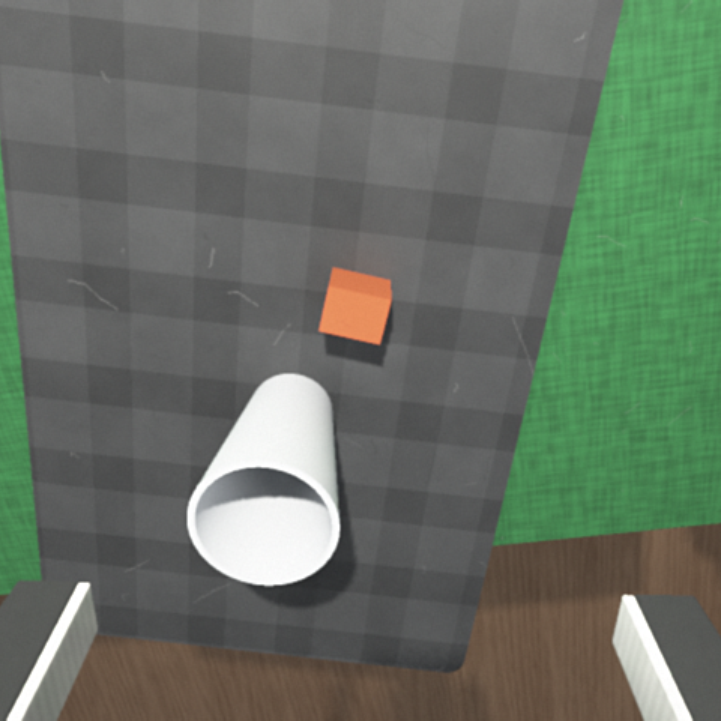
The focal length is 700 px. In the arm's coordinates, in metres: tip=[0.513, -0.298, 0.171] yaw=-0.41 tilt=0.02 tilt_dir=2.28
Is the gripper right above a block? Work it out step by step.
Block: at (356, 305)
Going straight down, the gripper lands at: (374, 222)
Offset right in the picture ≈ -0.007 m
Offset up in the picture ≈ -0.034 m
Picture right, in the arm's axes = (cos(yaw), sin(yaw)) = (cos(-0.41), sin(-0.41)) = (0.917, -0.399)
Picture up, in the arm's axes = (-sin(yaw), cos(yaw)) = (0.399, 0.917)
Move = offset right × picture right + offset up × picture up = -0.007 × (0.917, -0.399) + (-0.034) × (0.399, 0.917) = (-0.020, -0.028) m
Goal = tip + move = (0.513, -0.298) + (-0.020, -0.028) = (0.493, -0.326) m
Distance to move = √((-0.020)² + (-0.028)²) = 0.034 m
Lined up (within 0.02 m)? 0.034 ≥ 0.02, so no
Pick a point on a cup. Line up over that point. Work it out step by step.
Cup: at (268, 502)
Going straight down, the gripper lands at: (374, 222)
Offset right in the picture ≈ -0.051 m
Offset up in the picture ≈ -0.136 m
Picture right, in the arm's axes = (cos(yaw), sin(yaw)) = (cos(-0.41), sin(-0.41)) = (0.917, -0.399)
Picture up, in the arm's axes = (-sin(yaw), cos(yaw)) = (0.399, 0.917)
Move = offset right × picture right + offset up × picture up = -0.051 × (0.917, -0.399) + (-0.136) × (0.399, 0.917) = (-0.101, -0.104) m
Goal = tip + move = (0.513, -0.298) + (-0.101, -0.104) = (0.412, -0.402) m
Distance to move = √((-0.101)² + (-0.104)²) = 0.145 m
Lined up before moving (within 0.02 m)? 0.145 ≥ 0.02, so no
